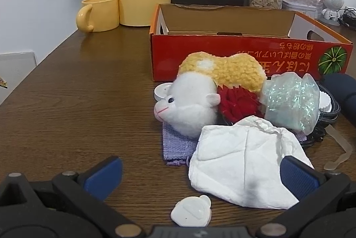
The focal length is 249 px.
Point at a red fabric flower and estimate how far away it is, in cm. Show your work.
Location: (236, 102)
Edges: (218, 106), (258, 99)
Size in the image = sqrt((258 - 218)^2 + (106 - 99)^2) = 41 px
Real size: about 4.0 cm
Distance = focal length * real size / size in the image = 249 * 4.0 / 41 = 24.3 cm
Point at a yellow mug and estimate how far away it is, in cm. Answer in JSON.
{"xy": [100, 14], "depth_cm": 54.3}
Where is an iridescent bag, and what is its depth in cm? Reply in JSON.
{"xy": [291, 101], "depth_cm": 21.4}
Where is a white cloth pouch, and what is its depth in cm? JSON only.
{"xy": [246, 164], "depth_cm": 20.1}
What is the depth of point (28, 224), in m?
0.05
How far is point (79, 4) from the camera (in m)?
0.79
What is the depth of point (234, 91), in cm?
23.8
